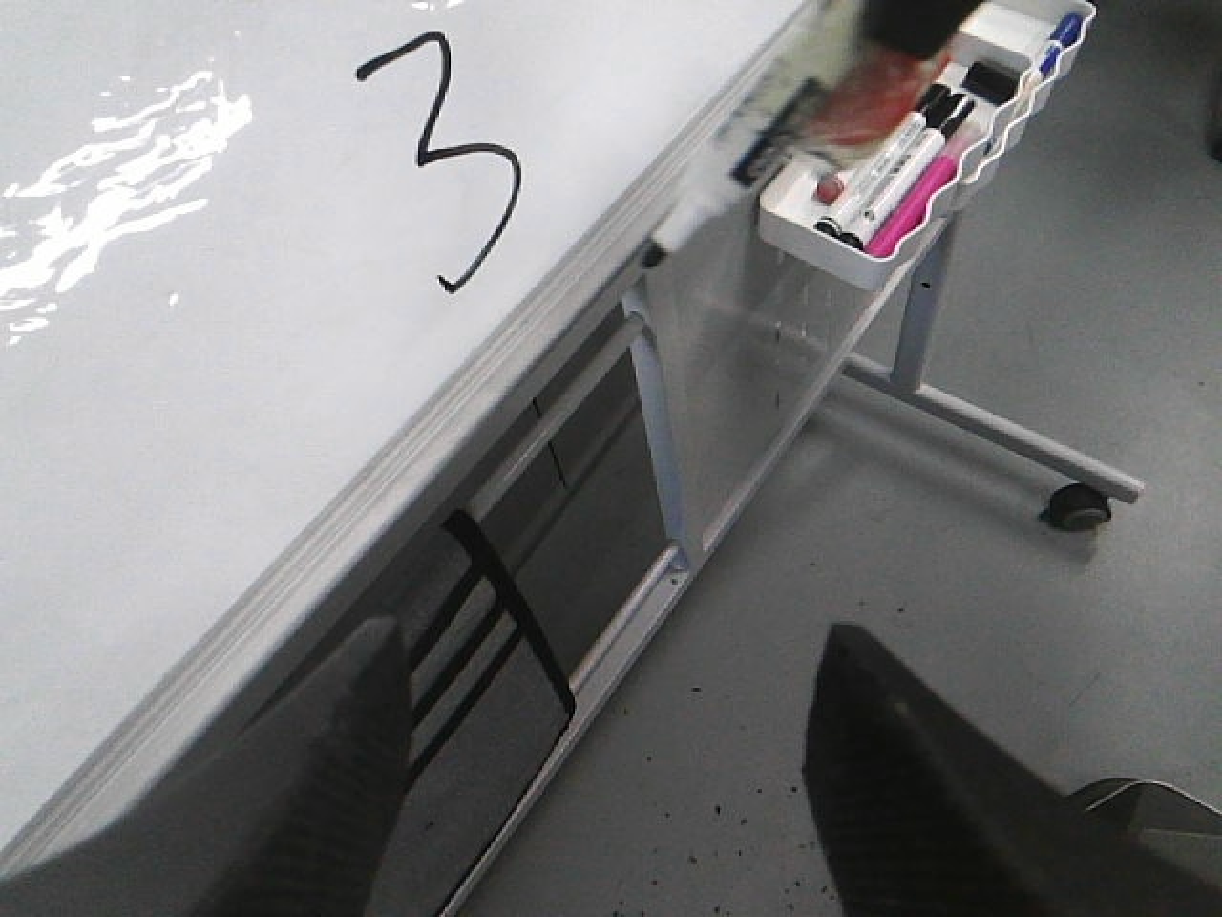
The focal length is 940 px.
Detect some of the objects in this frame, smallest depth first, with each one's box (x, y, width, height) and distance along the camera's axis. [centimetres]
whiteboard: [0, 0, 798, 846], 27.4 cm
pink marker: [865, 124, 118, 134], 52.9 cm
black eraser: [962, 61, 58, 44], 58.1 cm
blue marker: [1039, 13, 44, 65], 59.7 cm
white plastic tray: [760, 0, 336, 290], 62.0 cm

